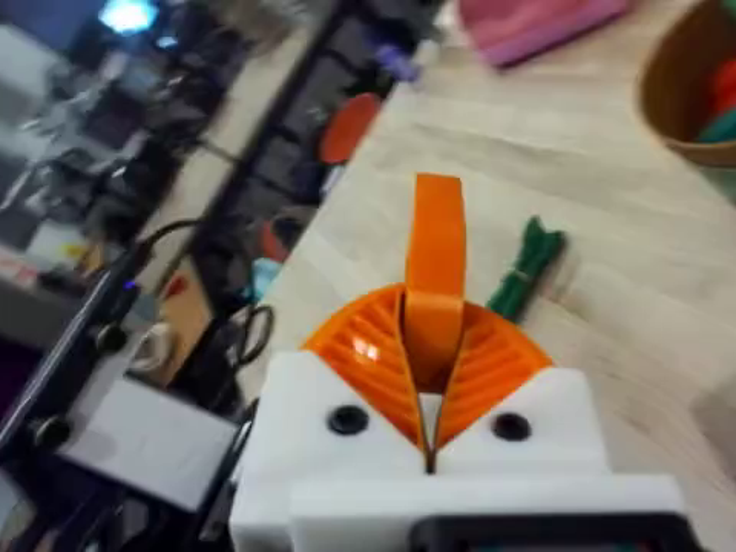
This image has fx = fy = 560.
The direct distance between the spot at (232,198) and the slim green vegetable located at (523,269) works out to 1.77m.
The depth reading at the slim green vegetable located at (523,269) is 0.49m.
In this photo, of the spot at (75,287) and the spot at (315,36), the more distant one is the spot at (75,287).
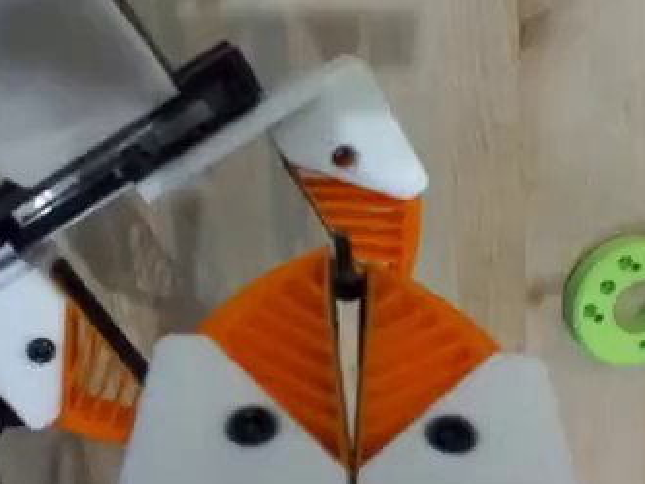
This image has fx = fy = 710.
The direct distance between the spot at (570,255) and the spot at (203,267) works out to 0.24m.
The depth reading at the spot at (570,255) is 0.47m.
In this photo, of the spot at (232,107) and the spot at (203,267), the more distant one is the spot at (203,267).
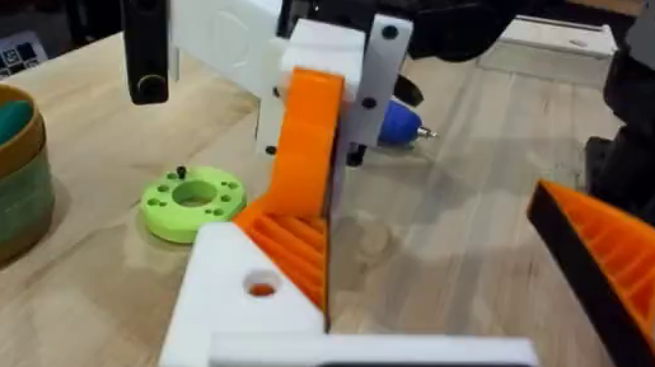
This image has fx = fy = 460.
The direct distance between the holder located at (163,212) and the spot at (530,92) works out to 0.54m.
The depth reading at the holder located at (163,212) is 0.38m.
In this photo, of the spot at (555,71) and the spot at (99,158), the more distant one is the spot at (555,71).
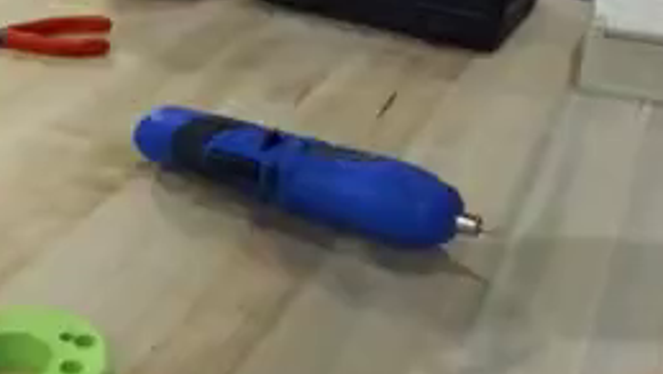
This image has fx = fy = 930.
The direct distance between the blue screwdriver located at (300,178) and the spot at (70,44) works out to 0.29m.
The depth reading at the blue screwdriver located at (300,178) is 0.53m.
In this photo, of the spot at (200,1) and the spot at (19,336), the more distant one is the spot at (200,1).
